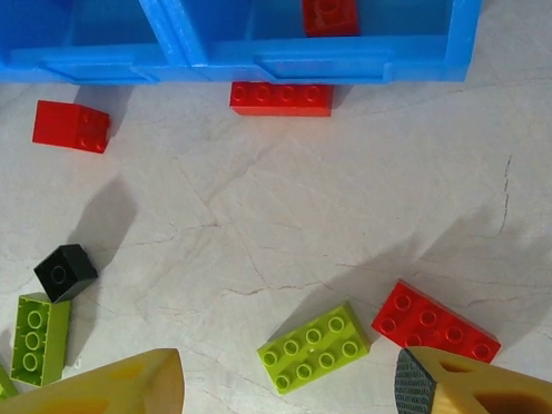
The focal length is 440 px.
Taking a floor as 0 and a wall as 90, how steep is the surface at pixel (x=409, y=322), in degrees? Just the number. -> 2
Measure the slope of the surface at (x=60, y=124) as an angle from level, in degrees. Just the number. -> 0
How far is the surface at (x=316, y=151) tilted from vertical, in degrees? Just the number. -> 90
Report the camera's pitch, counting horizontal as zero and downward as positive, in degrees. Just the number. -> 72
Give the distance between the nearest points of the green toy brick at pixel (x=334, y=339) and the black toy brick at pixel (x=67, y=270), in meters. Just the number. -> 0.137
